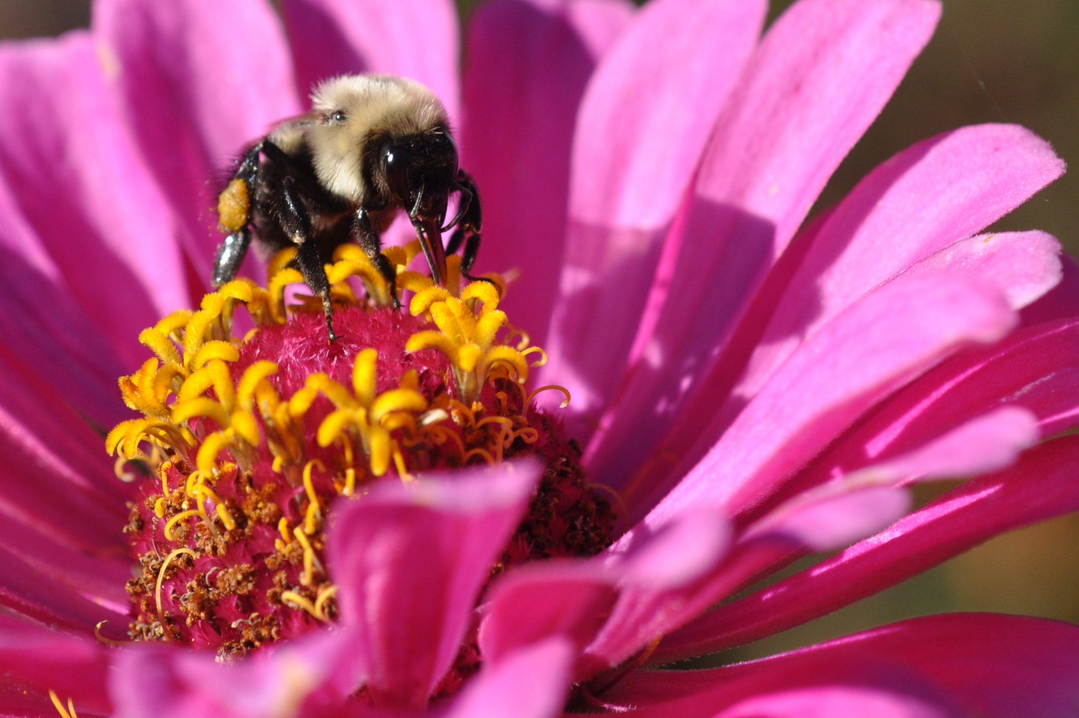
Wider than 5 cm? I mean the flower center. No.
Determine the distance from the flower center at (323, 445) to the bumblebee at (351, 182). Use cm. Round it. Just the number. 2
